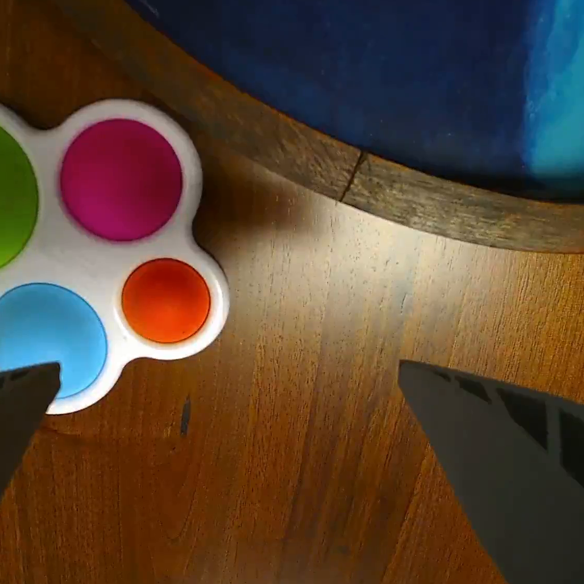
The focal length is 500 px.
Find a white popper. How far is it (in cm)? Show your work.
Position in the image: (45, 251)
Edge pixels: (32, 127), (74, 412)
Size in the image = sqrt((74 - 32)**2 + (412 - 127)**2) = 288 px
Real size ~ 11.0 cm
Distance = focal length * real size / size in the image = 500 * 11.0 / 288 = 19.1 cm
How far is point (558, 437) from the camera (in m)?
0.07
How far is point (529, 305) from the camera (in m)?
0.20
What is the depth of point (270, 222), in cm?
18.8
